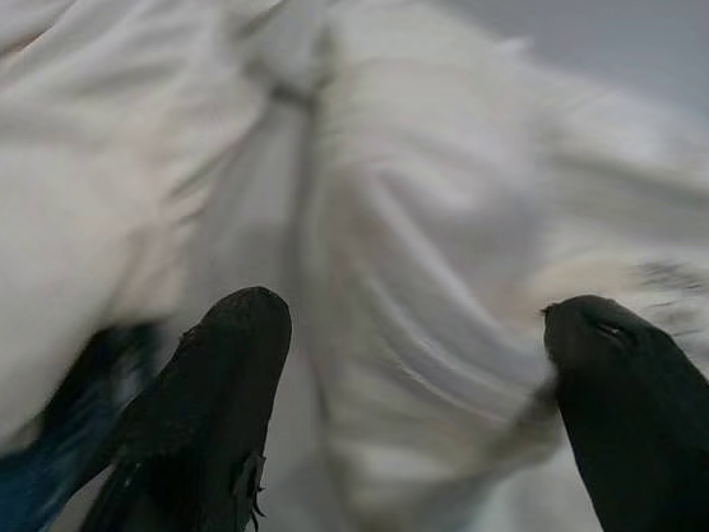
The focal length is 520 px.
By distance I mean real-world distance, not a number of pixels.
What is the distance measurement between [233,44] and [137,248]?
4.36 inches

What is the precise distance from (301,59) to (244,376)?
0.209 meters

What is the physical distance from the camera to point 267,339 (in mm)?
86

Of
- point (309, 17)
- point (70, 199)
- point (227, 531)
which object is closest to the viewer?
point (227, 531)

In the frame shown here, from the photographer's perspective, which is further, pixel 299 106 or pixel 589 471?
pixel 299 106

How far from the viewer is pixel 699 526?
5.9 centimetres

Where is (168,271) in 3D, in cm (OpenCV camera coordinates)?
(-7.2, 0.2, 20.5)

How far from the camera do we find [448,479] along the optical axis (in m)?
0.092

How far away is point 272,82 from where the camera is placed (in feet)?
0.818

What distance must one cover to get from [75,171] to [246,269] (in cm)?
7.2

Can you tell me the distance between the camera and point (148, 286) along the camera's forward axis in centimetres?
19.7

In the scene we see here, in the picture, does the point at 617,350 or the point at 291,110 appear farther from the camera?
the point at 291,110

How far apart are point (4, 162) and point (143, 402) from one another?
163 millimetres

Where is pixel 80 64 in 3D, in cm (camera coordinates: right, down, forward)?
(-11.2, -8.2, 21.8)

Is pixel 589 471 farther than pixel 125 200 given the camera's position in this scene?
No

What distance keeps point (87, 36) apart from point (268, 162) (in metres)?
0.090

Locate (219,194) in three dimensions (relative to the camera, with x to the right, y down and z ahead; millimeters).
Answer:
(-58, -30, 227)

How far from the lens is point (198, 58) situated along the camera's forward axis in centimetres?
23.5

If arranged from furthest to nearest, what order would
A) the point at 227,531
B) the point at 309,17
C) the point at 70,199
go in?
the point at 309,17, the point at 70,199, the point at 227,531

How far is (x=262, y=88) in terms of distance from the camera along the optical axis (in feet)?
0.812

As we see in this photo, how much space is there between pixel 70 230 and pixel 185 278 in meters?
0.045

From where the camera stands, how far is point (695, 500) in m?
0.059

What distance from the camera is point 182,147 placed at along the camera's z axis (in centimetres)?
22.1
